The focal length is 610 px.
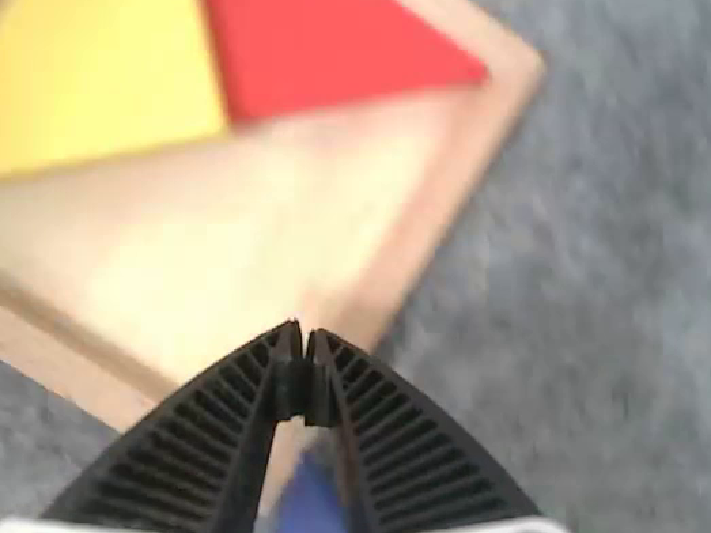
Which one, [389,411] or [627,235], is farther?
[627,235]

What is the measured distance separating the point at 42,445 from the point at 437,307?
0.10 metres

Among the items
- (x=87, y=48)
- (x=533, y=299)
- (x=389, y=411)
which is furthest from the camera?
(x=533, y=299)

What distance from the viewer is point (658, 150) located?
0.514 ft

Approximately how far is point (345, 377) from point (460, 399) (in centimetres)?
5.0

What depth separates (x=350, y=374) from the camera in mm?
112

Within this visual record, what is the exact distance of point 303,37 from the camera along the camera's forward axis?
5.27 inches

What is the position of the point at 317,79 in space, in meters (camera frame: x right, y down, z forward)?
(-0.008, -0.041, 0.134)

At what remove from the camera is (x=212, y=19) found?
131mm

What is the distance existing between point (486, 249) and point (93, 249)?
0.09 meters

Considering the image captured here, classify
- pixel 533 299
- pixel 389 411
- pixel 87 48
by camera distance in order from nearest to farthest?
pixel 389 411 < pixel 87 48 < pixel 533 299

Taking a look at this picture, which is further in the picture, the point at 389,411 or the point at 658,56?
the point at 658,56

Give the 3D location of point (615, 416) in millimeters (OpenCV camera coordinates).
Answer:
(66, 38, 158)

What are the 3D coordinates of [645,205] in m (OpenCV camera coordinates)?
(0.074, -0.015, 0.157)

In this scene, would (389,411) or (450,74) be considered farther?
(450,74)

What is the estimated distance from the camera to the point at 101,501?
80 millimetres

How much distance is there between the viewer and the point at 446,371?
0.15 metres

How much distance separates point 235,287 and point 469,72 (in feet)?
0.24

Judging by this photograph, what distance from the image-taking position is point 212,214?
0.14 meters

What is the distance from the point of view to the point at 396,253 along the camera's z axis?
140mm

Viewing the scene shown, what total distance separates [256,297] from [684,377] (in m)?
0.11

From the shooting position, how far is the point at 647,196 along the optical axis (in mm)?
157

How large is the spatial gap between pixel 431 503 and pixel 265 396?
0.04m
